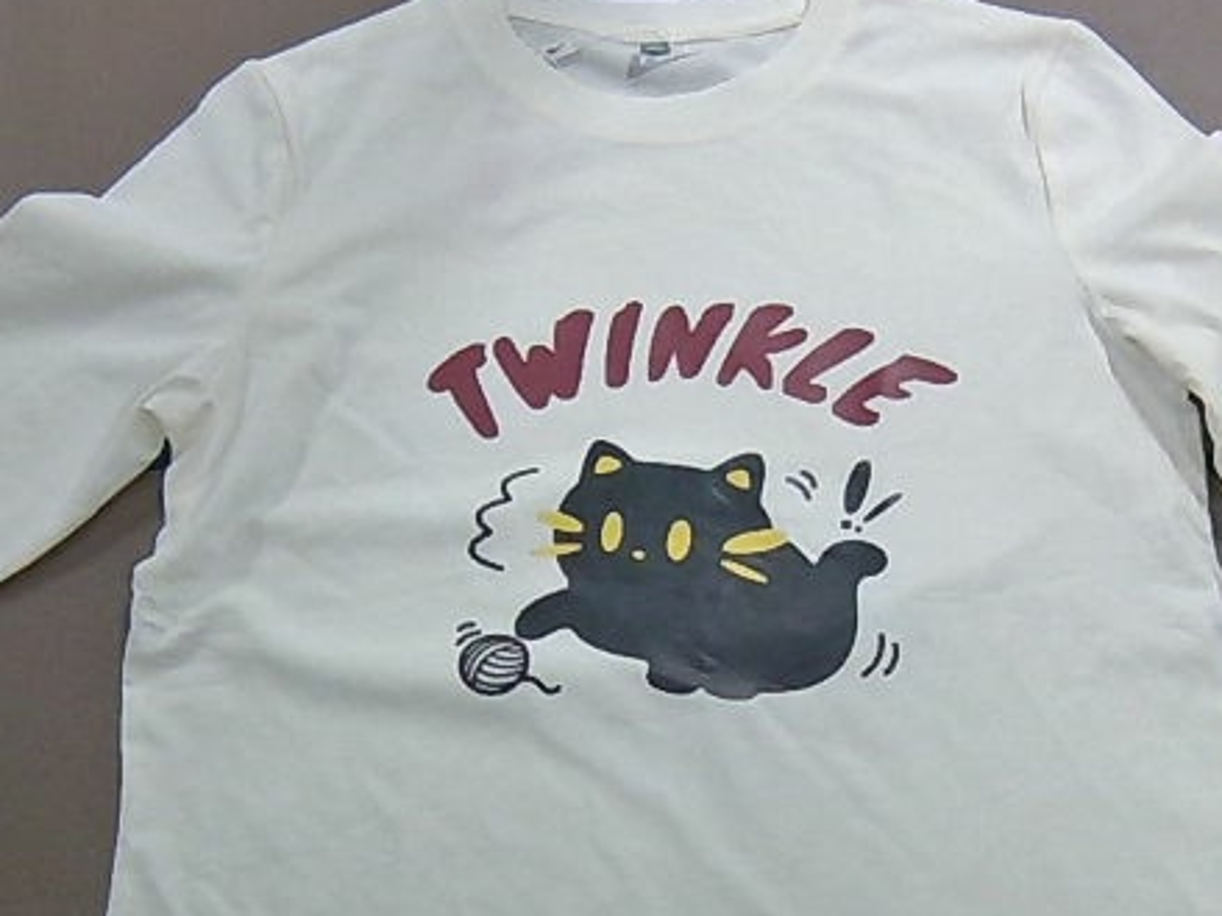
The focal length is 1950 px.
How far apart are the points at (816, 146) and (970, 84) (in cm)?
8.3
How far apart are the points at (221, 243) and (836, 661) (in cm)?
36.2
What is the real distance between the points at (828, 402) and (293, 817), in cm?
30.9
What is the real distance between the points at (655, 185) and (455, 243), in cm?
10.1
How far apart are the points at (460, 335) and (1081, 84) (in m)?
0.34
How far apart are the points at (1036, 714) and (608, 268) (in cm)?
29.9
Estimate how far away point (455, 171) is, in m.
0.95
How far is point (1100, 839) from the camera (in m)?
0.83
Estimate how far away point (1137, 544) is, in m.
0.88
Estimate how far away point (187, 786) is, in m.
0.84
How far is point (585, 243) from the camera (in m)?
0.94
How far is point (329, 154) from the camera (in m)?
0.95
